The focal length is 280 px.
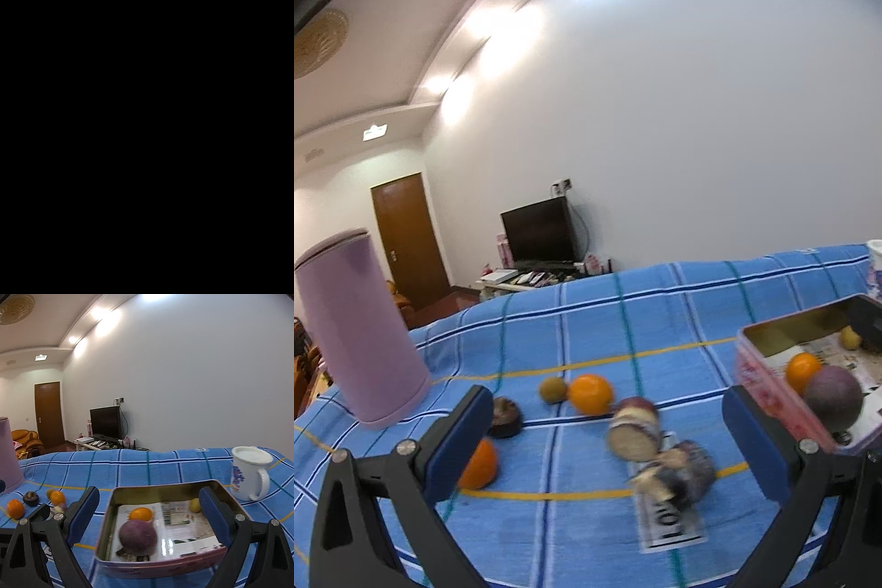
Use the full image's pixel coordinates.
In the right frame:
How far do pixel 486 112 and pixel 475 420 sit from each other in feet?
9.244

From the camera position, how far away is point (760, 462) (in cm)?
6.4

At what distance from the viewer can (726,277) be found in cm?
32.8

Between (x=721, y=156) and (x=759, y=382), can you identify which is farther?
(x=721, y=156)

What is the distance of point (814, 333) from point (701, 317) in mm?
140

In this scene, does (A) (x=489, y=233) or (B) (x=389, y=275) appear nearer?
(A) (x=489, y=233)

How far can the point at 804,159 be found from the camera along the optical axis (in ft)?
2.616

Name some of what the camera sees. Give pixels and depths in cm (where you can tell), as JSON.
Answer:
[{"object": "printed card", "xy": [669, 521], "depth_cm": 11.9}, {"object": "crumpled wrapper", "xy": [677, 470], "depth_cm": 12.3}, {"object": "cut purple fruit", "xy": [634, 430], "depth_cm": 16.3}, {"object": "small brown fruit", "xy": [552, 389], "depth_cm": 25.1}, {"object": "dark mangosteen", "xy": [505, 410], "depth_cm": 22.4}, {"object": "tall lilac flask", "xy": [358, 326]}]

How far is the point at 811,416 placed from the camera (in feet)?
0.360

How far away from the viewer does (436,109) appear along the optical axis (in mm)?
2754

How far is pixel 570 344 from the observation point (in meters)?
0.322

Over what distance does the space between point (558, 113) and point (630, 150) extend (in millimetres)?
653

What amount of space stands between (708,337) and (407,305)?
3.352m

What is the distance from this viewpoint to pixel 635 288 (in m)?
0.350

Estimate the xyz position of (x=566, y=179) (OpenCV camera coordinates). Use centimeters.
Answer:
(-15.0, -77.7, 176.3)

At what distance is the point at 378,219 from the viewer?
10.433ft

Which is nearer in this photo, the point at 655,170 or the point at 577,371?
the point at 577,371

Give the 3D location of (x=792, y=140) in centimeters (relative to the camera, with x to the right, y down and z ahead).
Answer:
(84.8, -67.8, 80.0)
